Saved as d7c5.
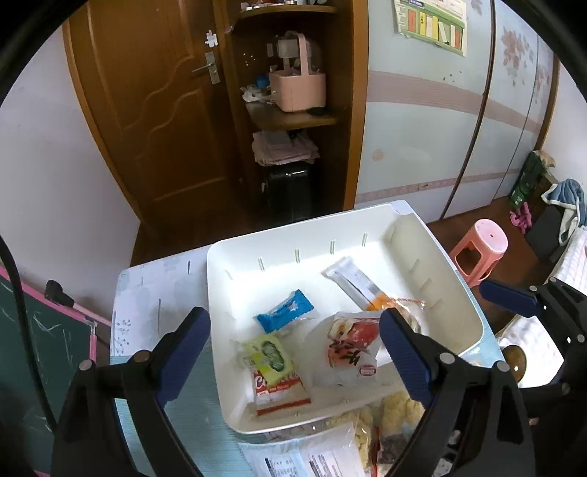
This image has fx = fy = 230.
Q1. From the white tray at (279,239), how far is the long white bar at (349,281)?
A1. Roughly 4.9 inches.

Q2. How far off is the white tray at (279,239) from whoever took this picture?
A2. Roughly 12.9 inches.

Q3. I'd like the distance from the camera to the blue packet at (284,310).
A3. Roughly 12.2 inches.

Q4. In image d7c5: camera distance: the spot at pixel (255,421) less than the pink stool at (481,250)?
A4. Yes.

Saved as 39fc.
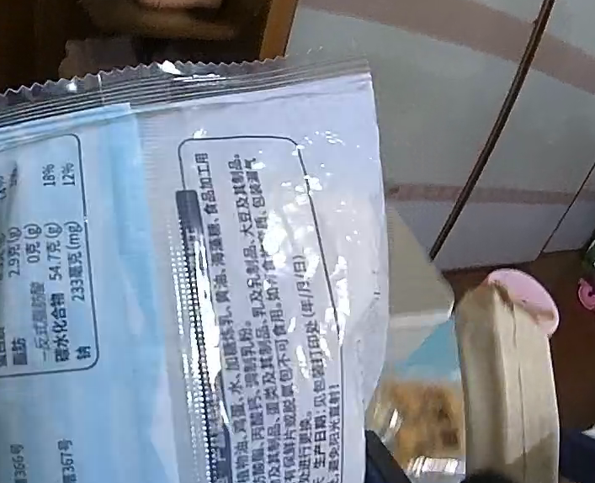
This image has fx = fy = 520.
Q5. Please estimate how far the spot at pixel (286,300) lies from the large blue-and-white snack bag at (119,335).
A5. Roughly 1.3 inches.

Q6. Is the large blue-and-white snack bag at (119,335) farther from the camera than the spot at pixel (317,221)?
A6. No.

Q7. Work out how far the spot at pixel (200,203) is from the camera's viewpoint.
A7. Roughly 3.7 inches.

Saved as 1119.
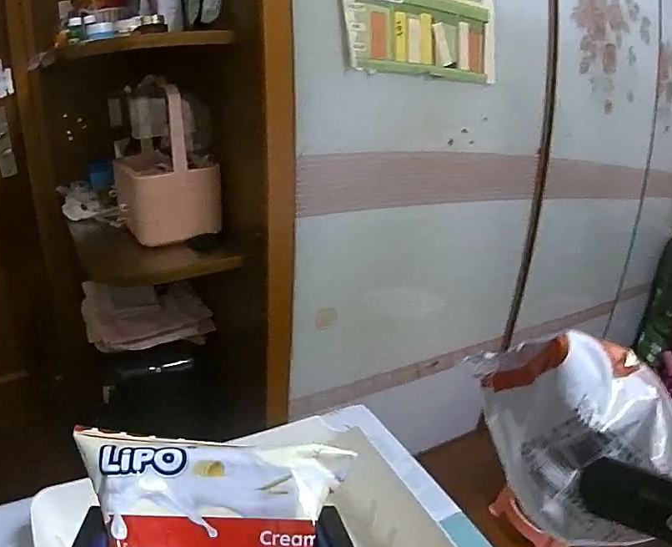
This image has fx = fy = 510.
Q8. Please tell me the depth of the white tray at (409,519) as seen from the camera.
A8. Roughly 16.1 inches.

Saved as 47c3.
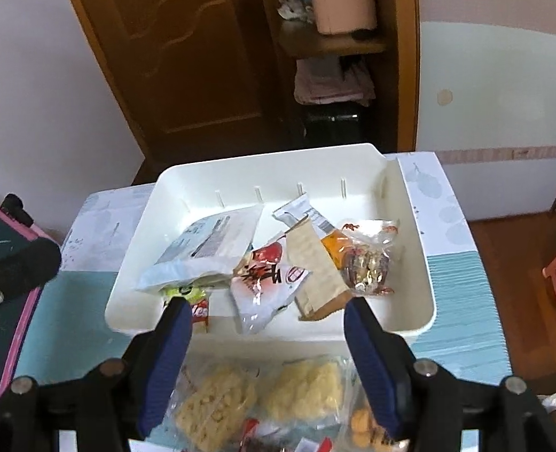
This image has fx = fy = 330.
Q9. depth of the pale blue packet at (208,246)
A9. Roughly 14.2 inches.

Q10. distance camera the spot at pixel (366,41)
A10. Roughly 29.7 inches.

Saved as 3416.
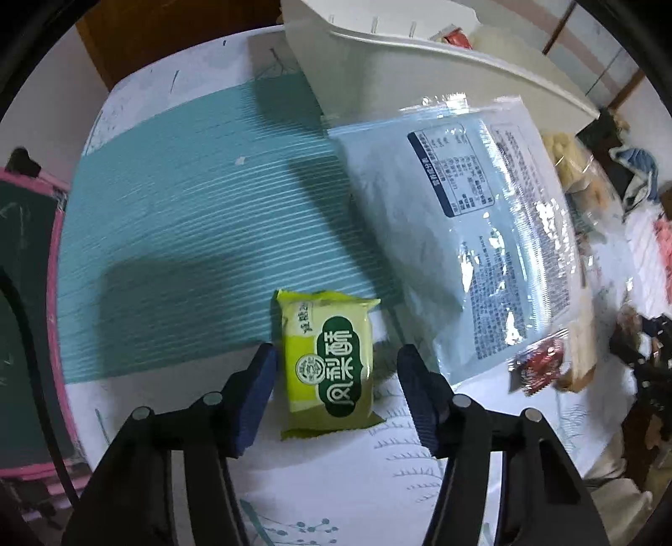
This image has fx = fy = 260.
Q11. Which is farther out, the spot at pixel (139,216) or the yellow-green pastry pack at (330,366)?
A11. The spot at pixel (139,216).

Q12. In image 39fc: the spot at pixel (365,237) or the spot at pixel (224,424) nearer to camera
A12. The spot at pixel (224,424).

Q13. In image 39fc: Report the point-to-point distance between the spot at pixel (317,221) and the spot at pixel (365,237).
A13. Roughly 0.5 inches.

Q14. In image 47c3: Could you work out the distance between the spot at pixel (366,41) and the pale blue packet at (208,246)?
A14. Roughly 28.4 inches.

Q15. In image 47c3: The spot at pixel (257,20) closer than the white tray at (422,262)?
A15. No.

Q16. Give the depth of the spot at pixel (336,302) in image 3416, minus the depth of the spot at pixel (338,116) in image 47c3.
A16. -38.5 inches.

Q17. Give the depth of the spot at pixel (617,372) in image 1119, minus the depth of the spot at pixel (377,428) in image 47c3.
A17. -3.0 inches.

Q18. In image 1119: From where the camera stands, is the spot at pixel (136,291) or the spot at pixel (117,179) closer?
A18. The spot at pixel (117,179).

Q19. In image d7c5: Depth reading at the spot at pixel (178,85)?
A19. Roughly 33.4 inches.

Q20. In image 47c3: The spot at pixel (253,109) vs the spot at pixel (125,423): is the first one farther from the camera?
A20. Yes.

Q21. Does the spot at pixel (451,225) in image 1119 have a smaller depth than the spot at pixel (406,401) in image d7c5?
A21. No.

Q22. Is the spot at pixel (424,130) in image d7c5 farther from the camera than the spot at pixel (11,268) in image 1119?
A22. No.

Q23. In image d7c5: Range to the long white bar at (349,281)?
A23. Roughly 13.2 inches.

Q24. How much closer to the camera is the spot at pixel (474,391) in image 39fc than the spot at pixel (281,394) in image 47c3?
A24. 4.7 inches.

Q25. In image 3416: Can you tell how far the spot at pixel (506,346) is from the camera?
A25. Roughly 3.8 inches.

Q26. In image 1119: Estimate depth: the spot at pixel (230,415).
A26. Roughly 48.4 inches.

